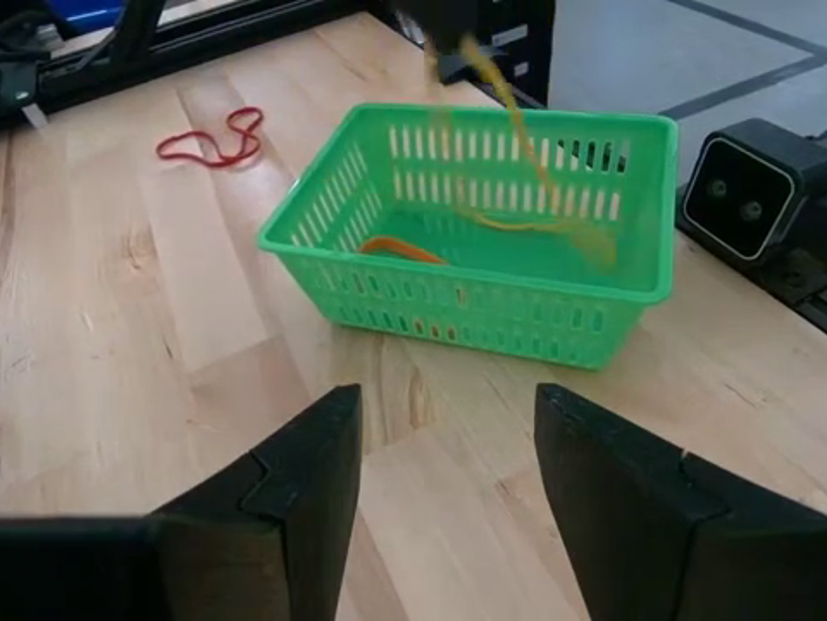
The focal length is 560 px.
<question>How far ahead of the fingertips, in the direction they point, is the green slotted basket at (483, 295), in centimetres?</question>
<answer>9.5cm</answer>
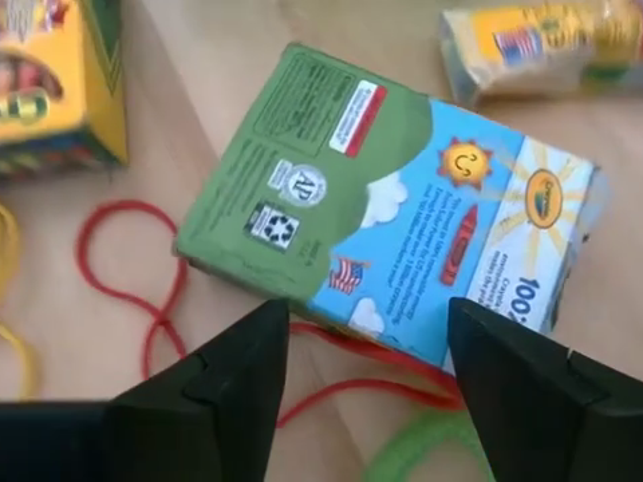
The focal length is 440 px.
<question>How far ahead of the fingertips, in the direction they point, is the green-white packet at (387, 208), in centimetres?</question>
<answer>1.6cm</answer>
